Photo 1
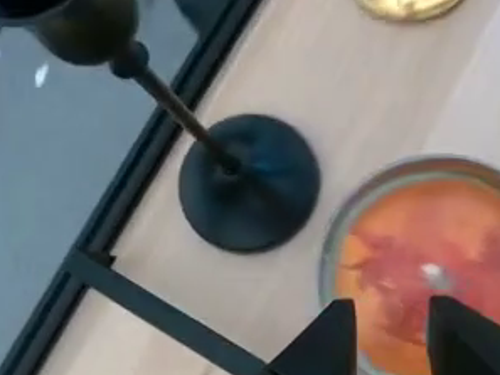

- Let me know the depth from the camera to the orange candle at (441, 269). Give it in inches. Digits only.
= 6.4
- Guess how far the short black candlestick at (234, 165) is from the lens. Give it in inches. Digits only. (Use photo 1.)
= 9.5
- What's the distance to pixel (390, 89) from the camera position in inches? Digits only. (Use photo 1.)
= 10.3
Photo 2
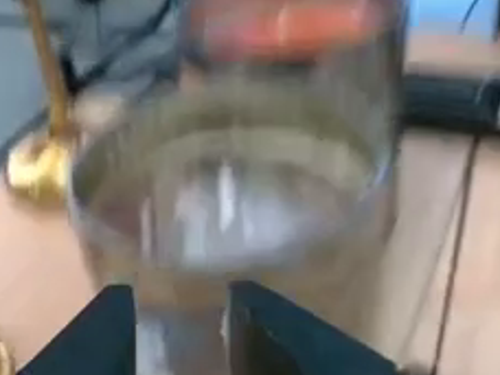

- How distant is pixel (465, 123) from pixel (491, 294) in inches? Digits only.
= 6.9
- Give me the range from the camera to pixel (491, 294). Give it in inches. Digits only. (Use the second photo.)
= 17.8
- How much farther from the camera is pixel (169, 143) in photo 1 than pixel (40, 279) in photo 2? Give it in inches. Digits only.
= 1.6
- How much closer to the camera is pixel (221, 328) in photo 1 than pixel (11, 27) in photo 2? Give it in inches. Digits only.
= 106.3
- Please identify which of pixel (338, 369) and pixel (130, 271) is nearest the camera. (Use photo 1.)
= pixel (338, 369)
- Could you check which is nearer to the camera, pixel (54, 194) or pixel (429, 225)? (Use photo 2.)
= pixel (54, 194)
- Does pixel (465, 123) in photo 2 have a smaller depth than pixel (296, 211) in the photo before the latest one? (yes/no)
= No
